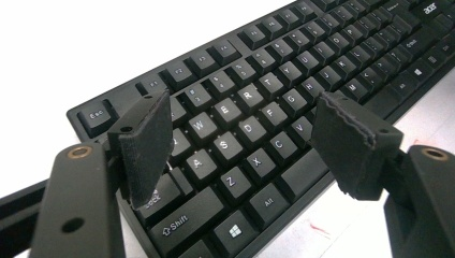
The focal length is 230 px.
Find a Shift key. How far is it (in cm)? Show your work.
Pixel: (180, 228)
Opposite edges: (177, 209), (198, 237)
Span in pixels = sqrt((198 - 177)^2 + (237 - 209)^2) = 35 px
Real span ≈ 1.8 cm
Distance = focal length * real span / span in pixels = 230 * 1.8 / 35 = 11.8 cm
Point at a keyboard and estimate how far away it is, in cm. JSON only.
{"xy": [365, 49], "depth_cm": 18.7}
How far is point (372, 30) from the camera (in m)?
0.197
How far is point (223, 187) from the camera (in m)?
0.128
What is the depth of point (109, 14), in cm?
19.6
